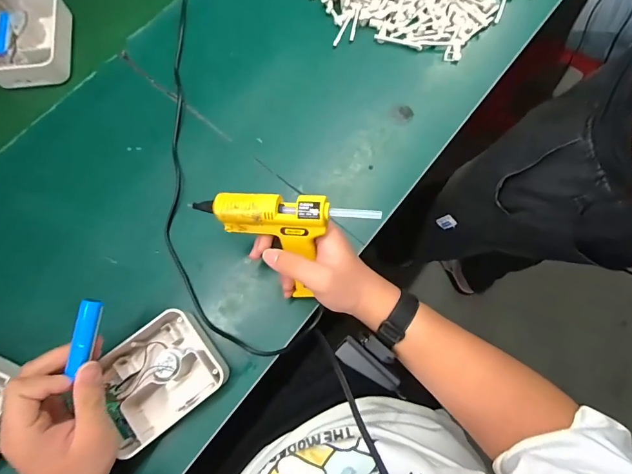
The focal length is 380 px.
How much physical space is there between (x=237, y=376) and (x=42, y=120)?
43.8 centimetres

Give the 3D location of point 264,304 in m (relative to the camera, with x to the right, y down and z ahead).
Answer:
(-0.063, 0.082, 0.465)

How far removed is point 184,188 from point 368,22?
0.360 meters

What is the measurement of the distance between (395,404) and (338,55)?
1.610ft

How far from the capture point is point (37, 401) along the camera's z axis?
319 mm

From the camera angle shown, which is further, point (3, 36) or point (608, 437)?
point (3, 36)

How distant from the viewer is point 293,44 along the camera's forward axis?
0.551 metres

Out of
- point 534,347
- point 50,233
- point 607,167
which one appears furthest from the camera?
point 534,347

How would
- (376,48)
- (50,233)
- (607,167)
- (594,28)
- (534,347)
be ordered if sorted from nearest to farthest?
(607,167) → (376,48) → (50,233) → (594,28) → (534,347)

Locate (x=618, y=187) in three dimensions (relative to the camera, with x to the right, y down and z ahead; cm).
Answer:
(30.9, -5.0, 39.0)

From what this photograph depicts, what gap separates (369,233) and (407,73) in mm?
247

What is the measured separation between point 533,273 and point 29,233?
4.220 ft

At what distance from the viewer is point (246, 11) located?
559mm

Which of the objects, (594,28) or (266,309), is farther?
(594,28)

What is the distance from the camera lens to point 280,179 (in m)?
0.507

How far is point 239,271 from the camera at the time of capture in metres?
0.471

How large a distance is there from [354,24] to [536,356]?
112.5 centimetres

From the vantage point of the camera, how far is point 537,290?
1196 millimetres

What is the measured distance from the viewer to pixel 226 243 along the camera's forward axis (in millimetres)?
475

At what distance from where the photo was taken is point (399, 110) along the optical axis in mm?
527

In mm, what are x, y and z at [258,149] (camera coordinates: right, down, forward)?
(-77, -118, 513)

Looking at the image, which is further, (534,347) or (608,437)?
(534,347)

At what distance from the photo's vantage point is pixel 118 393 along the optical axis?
404 millimetres
